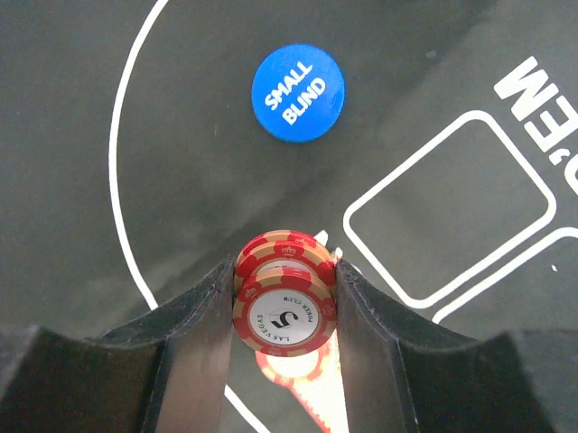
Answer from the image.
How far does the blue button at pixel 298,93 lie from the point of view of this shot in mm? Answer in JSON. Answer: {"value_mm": 184}
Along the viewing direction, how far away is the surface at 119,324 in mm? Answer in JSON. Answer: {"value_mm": 228}
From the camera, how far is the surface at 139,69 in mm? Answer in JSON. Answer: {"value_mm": 196}
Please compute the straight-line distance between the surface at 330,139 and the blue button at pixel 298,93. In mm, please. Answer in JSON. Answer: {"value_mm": 29}
